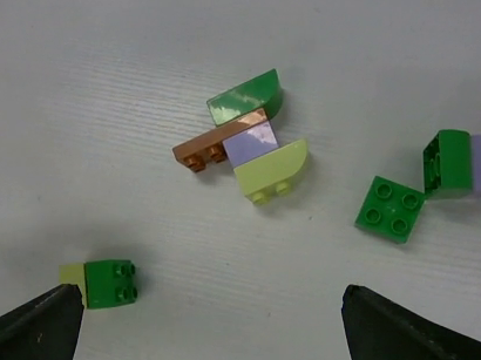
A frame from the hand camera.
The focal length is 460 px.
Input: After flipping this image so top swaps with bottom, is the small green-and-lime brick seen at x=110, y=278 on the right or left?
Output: Left.
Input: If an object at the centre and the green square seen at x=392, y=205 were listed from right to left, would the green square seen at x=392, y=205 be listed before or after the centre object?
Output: Before.
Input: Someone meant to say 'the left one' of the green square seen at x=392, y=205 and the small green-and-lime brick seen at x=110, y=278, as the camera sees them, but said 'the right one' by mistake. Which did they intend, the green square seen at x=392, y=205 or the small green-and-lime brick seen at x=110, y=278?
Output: The small green-and-lime brick.
